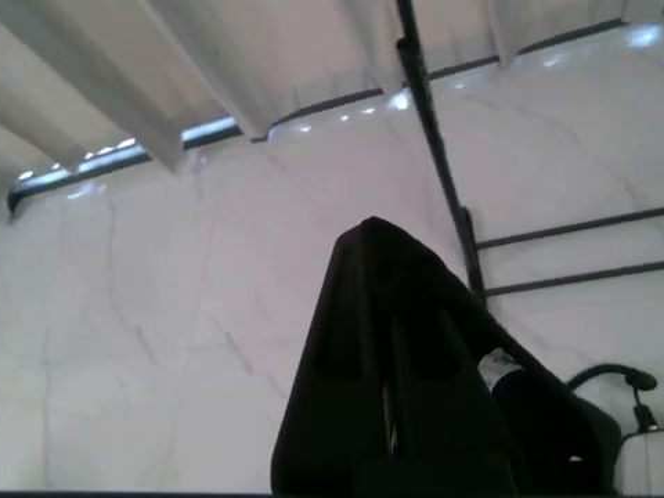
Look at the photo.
With the surface at x=643, y=350 as zero, what's the depth of the surface at x=494, y=278?
A: 85 cm
B: 10 cm
C: 41 cm
D: 20 cm
D
Distance of the surface at x=144, y=76 from the lens?
A: 267 cm
B: 161 cm
B
What distance separates the surface at x=209, y=360 from the camera?
A: 137 cm
B: 75 cm
C: 250 cm
A
Report the depth value at the surface at x=483, y=24.
A: 144 cm
B: 102 cm
C: 72 cm
D: 204 cm
A
What is the depth value of the surface at x=204, y=29?
A: 268 cm
B: 142 cm
B
So how far away from us is the surface at x=466, y=204 in this picture?
A: 613 cm
B: 131 cm
C: 60 cm
D: 283 cm
B
Give the 3D distance separating the surface at x=643, y=350 and the surface at x=494, y=278.
A: 36 cm
B: 19 cm
A
